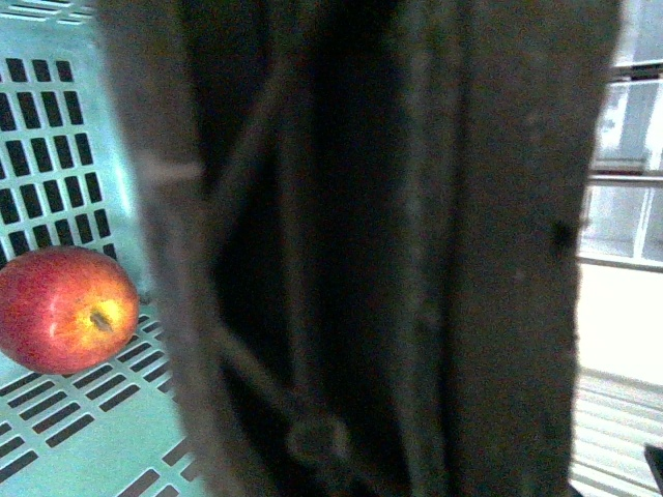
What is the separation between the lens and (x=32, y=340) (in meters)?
0.222

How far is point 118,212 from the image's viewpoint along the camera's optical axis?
0.290 meters

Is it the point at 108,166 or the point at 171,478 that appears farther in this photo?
the point at 108,166

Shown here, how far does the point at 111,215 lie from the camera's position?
0.941 ft

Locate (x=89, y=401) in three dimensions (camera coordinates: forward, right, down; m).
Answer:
(0.235, -0.138, 0.085)

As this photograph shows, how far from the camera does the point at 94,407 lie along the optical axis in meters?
0.231

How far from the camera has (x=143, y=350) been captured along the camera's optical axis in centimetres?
27.0

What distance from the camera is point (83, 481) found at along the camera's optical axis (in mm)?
195

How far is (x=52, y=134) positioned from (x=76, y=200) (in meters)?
0.042

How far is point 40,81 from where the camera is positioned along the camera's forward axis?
0.785 feet

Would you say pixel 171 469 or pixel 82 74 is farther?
pixel 82 74

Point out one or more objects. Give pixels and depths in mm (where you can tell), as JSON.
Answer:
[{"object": "apple", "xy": [63, 308], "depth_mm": 225}, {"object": "dark handle", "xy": [414, 249]}]

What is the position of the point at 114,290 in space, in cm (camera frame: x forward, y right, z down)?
(24.8, -13.0, 2.2)

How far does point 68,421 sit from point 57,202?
5.21 inches

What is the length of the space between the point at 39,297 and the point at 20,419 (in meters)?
0.068

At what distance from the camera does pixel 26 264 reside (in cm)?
22.7

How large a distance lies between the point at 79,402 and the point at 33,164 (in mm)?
143
